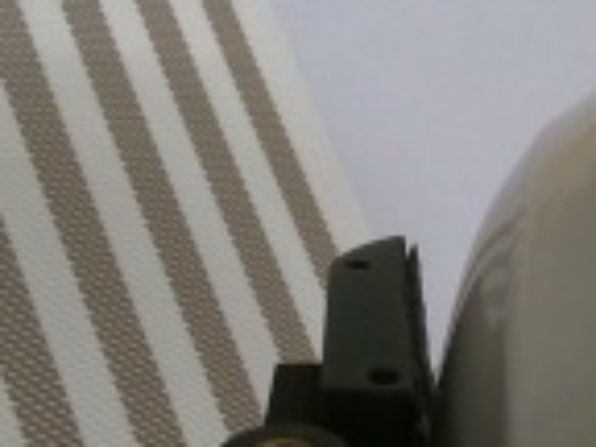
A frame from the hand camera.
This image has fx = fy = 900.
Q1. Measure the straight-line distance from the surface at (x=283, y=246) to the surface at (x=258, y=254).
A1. About 9 mm

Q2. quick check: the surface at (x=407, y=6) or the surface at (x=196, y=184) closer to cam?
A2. The surface at (x=196, y=184)

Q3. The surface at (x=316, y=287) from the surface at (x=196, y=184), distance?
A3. About 42 mm

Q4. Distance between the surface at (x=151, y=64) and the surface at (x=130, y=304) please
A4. About 69 mm

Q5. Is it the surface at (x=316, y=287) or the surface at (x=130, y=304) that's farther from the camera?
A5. The surface at (x=316, y=287)

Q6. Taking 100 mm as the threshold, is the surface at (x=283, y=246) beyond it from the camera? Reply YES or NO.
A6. YES

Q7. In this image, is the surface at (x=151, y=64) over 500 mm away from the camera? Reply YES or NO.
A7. NO

